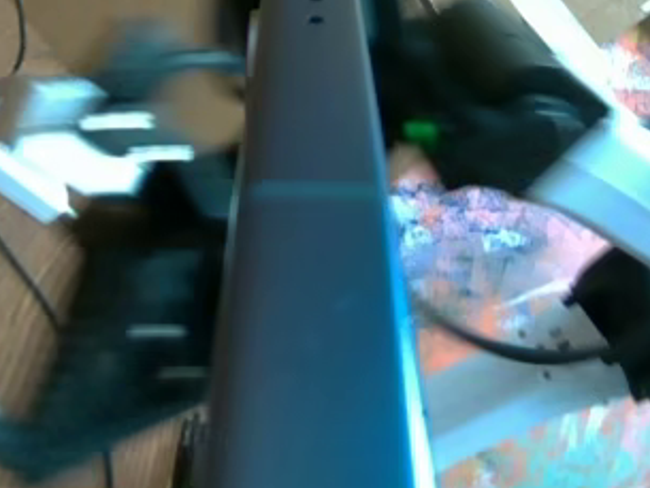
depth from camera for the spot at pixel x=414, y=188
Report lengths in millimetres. 1024 mm
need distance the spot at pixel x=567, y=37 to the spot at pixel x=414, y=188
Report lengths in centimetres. 28.5 cm
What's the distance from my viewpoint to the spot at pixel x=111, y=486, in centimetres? 52.5 cm
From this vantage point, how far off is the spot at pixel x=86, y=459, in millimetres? 226 mm
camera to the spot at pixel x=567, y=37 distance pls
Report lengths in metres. 0.936 m
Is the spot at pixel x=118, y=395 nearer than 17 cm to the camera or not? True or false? false
